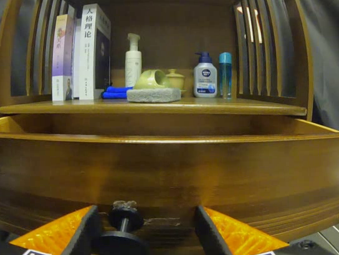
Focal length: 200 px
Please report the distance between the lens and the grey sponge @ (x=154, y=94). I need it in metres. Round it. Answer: 0.29 metres
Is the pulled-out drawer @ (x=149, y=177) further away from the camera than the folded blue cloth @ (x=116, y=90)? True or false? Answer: False
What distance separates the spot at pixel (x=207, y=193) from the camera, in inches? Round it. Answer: 6 inches
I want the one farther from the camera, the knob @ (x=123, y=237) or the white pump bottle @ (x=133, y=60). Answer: The white pump bottle
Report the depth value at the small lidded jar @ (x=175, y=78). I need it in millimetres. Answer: 514 millimetres
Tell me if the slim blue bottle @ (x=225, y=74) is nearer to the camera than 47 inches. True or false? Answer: True
